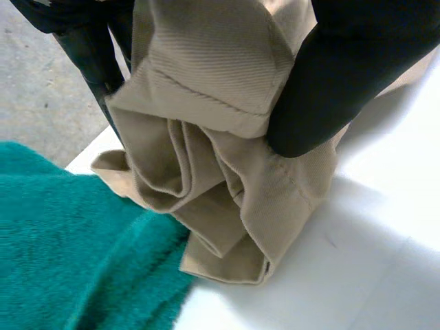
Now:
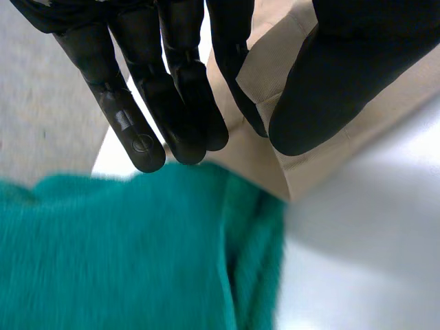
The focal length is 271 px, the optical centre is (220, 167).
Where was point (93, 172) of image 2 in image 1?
[76, 159]
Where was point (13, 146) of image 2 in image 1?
[10, 104]
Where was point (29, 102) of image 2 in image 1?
[46, 70]
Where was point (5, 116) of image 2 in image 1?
[16, 74]
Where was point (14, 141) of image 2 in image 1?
[13, 100]
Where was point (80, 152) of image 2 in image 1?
[73, 135]
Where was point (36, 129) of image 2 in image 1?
[40, 97]
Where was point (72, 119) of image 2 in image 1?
[80, 101]
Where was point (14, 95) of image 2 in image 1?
[34, 59]
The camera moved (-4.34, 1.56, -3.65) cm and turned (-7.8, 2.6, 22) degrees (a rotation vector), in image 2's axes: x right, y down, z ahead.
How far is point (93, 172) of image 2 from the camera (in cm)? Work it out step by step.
In image 1: (76, 159)
Lens distortion: small
With the camera's turn undone = (76, 159) rotated by (7.8, -2.6, -22) degrees = (61, 181)
Disparity in x = 61 - 93 = -32 px
Pixels from centre = 61 - 220 = -159 px
Depth = (focal length * move right - pixels from centre * move ahead) / disparity = (271 * (-4.34) - (-159) * (-3.65)) / (-32) = (-1176.14 - 580.35) / (-32) = -1756.49 / (-32) = 54.9 cm
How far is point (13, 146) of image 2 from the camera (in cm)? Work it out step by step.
In image 1: (10, 104)
Lens distortion: small
With the camera's turn undone = (10, 104) rotated by (7.8, -2.6, -22) degrees = (-31, 154)
Disparity in x = -31 - 13 = -44 px
Pixels from centre = -31 - 220 = -251 px
Depth = (focal length * move right - pixels from centre * move ahead) / disparity = (271 * (-4.34) - (-251) * (-3.65)) / (-44) = (-1176.14 - 916.15) / (-44) = -2092.29 / (-44) = 47.6 cm
